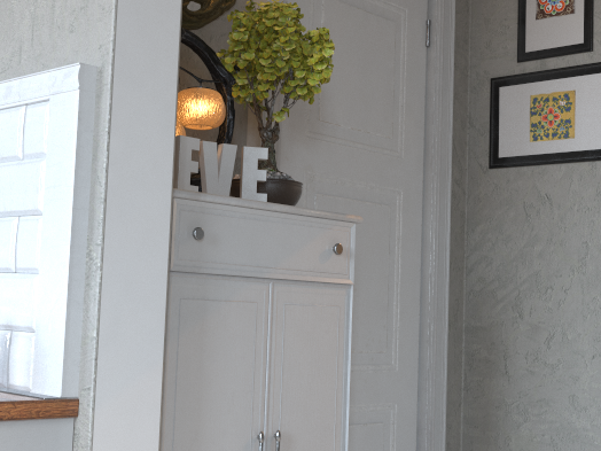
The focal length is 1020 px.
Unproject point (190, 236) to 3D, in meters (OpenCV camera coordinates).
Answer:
(-0.24, 0.02, 2.19)

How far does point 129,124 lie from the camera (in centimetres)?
202

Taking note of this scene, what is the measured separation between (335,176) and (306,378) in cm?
89

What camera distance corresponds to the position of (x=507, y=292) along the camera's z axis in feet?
11.8

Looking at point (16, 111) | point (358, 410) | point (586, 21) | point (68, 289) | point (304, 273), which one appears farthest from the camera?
point (586, 21)

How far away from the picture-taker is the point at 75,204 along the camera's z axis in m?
1.98

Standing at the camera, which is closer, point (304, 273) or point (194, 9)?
point (304, 273)

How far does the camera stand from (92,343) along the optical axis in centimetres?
195

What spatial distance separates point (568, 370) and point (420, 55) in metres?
1.17

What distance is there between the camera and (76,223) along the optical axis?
6.48 ft

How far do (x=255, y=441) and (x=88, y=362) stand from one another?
1.75 feet

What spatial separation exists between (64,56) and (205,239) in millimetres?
495

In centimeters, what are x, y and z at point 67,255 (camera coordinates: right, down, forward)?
(-46, 6, 197)

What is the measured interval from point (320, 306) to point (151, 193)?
628mm

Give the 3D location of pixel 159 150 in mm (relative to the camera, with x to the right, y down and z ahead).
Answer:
(-290, -154, 2081)

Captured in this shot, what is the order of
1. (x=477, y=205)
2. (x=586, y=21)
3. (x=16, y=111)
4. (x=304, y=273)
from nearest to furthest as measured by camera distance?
(x=16, y=111)
(x=304, y=273)
(x=586, y=21)
(x=477, y=205)

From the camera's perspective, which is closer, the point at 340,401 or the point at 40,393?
the point at 40,393

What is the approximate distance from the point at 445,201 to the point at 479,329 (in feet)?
1.60

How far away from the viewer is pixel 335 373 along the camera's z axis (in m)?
2.54

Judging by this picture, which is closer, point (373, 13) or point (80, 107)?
point (80, 107)

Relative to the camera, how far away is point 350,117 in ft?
10.6

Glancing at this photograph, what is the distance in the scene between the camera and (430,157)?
3536 millimetres

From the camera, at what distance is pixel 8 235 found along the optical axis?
2111 millimetres
